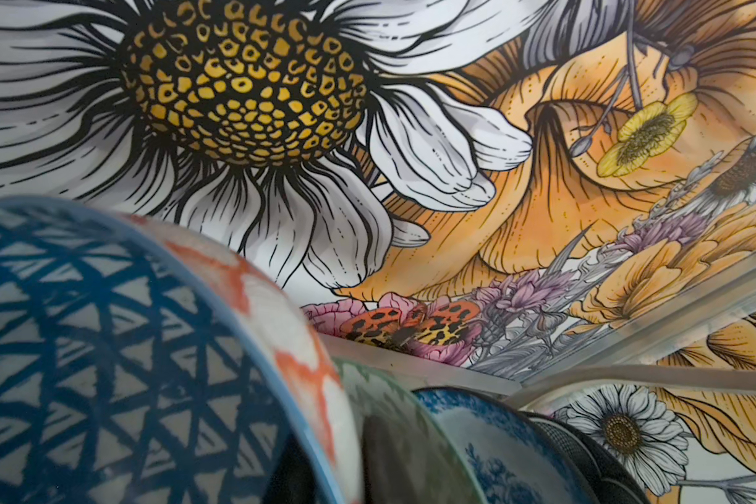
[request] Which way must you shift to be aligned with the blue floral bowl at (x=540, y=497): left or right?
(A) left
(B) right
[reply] B
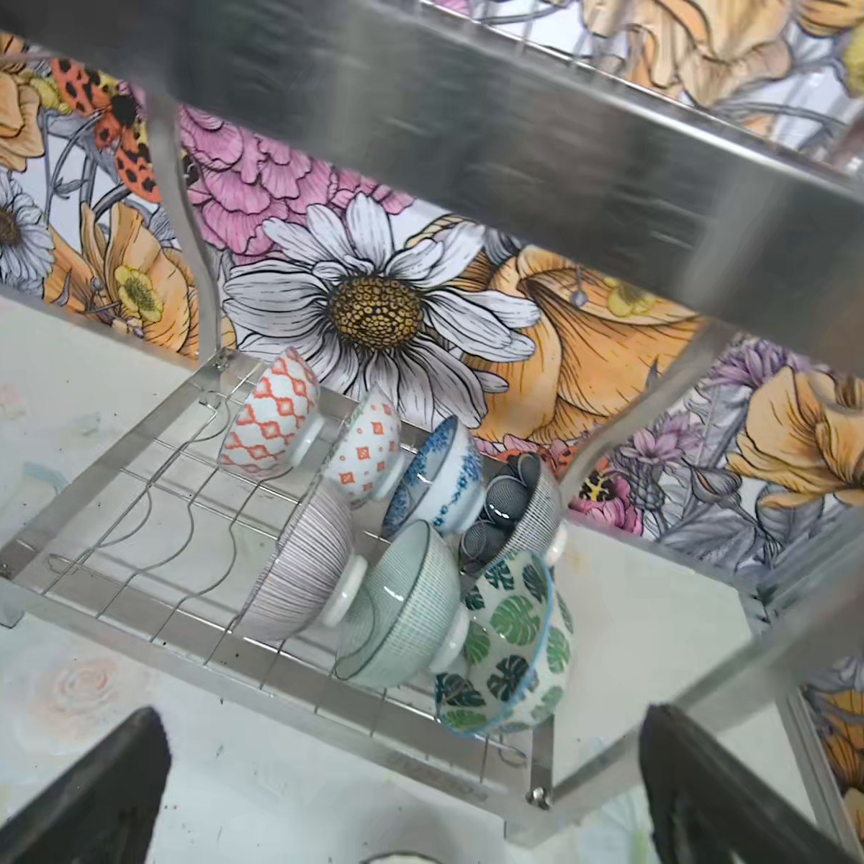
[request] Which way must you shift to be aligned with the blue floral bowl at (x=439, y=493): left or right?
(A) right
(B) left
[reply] A
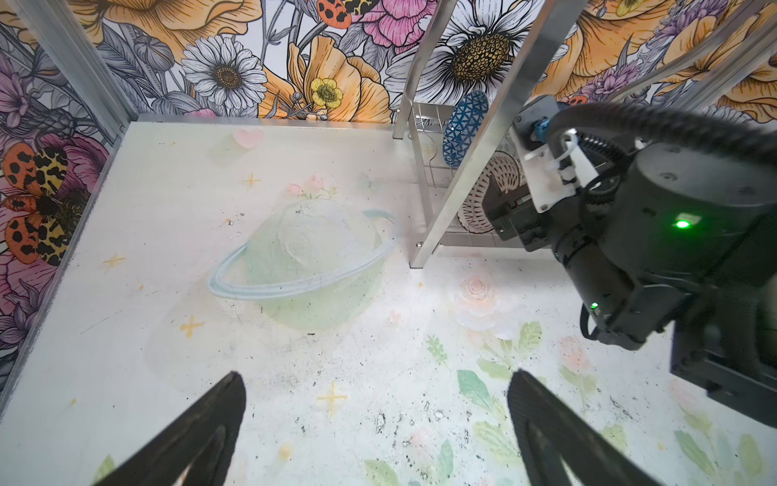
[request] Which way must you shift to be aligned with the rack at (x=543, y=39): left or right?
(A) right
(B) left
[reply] A
